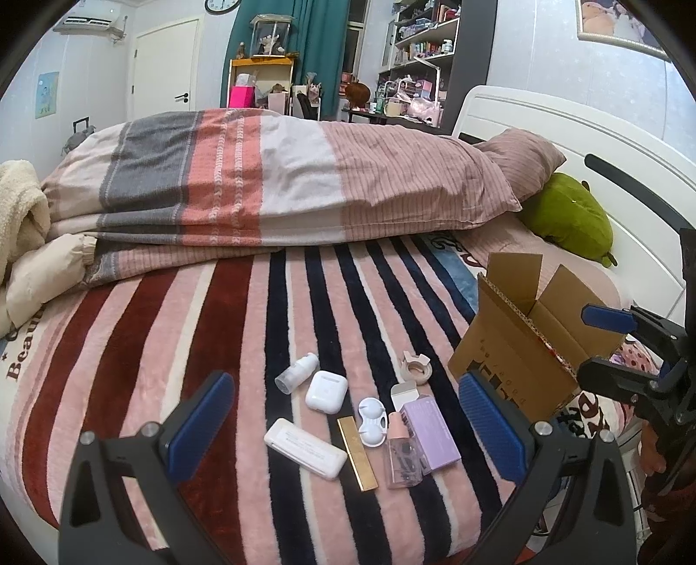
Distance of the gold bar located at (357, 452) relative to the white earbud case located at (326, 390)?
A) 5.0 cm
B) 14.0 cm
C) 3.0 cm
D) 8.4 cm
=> D)
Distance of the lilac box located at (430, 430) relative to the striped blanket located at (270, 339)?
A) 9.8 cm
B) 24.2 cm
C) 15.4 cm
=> B)
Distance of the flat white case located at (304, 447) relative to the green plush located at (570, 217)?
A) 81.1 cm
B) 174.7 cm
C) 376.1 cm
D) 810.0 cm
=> A)
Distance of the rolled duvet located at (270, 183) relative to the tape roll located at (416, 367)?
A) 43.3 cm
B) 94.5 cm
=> A)
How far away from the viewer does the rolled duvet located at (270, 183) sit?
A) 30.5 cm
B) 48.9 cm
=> B)
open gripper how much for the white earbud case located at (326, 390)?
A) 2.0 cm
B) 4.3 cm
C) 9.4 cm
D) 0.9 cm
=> B)
